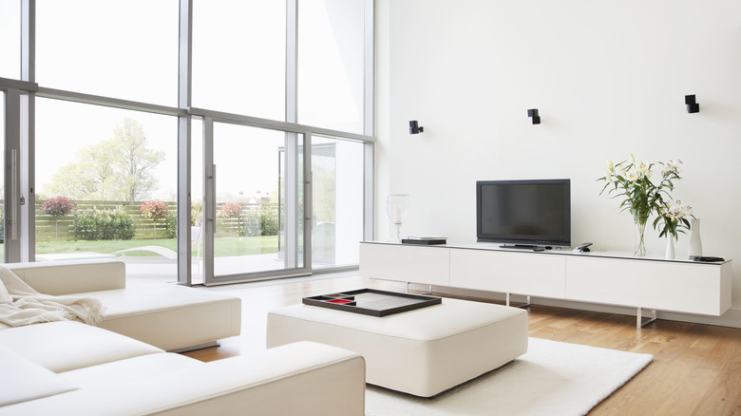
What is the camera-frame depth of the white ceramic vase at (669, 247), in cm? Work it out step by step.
Edge pixels: (670, 232), (670, 259)
True size across the view: about 18.8 cm
Size in the image = 259 - 232 = 27 px
Focal length: about 550 px
Distance = focal length * true size / size in the image = 550 * 18.8 / 27 = 383.0 cm
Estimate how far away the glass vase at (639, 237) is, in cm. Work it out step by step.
Edge pixels: (640, 224), (640, 256)
True size across the view: about 24.5 cm
Size in the image = 256 - 224 = 32 px
Distance = focal length * true size / size in the image = 550 * 24.5 / 32 = 421.1 cm
